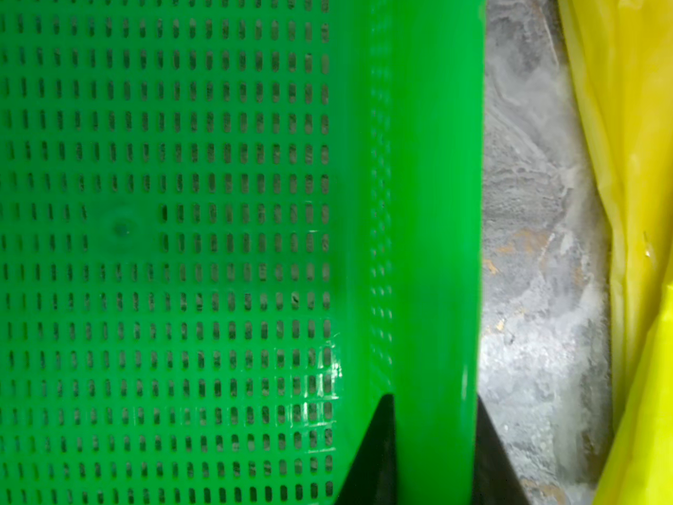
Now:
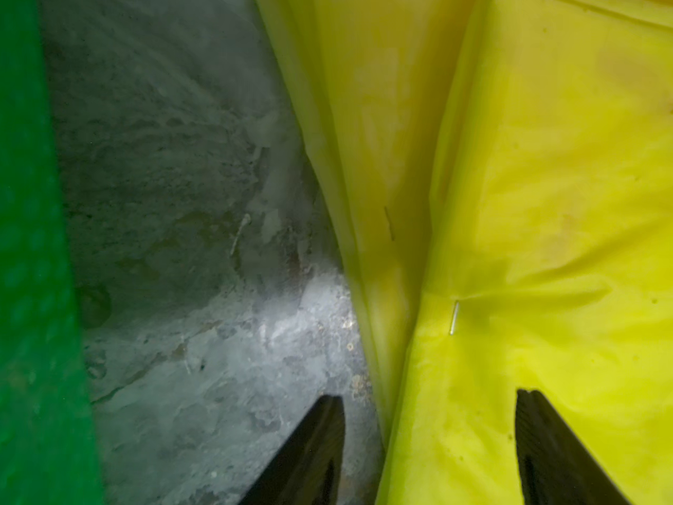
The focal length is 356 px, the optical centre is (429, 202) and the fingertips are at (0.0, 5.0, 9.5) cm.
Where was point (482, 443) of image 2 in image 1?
out of view
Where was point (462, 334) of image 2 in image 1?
out of view
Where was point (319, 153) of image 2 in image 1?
[608, 190]
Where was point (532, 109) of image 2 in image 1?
out of view
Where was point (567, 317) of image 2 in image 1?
out of view
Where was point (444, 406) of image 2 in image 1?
out of view
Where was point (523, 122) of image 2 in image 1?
out of view
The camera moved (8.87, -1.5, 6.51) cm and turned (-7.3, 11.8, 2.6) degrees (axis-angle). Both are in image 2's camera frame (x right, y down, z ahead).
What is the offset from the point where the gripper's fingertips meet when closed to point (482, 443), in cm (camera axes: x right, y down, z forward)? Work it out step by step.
Same point in image 1: out of view, so can't triangulate
Estimated depth: about 14.0 cm
Right of the camera: about 2.1 cm
Down from the camera: about 8.9 cm
From the fingertips = (right, down, depth) - fingertips = (2.1, 8.9, 14.0) - (0.0, 5.0, 9.5) = (2.1, 3.9, 4.5) cm
Would closing now pinch that exact spot? no
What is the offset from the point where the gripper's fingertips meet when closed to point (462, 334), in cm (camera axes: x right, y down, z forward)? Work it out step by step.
Same point in image 1: out of view, so can't triangulate
Estimated depth: about 13.3 cm
Right of the camera: about 1.2 cm
Down from the camera: about 4.6 cm
From the fingertips = (right, down, depth) - fingertips = (1.2, 4.6, 13.3) - (0.0, 5.0, 9.5) = (1.2, -0.4, 3.8) cm
Would closing now pinch that exact spot? no
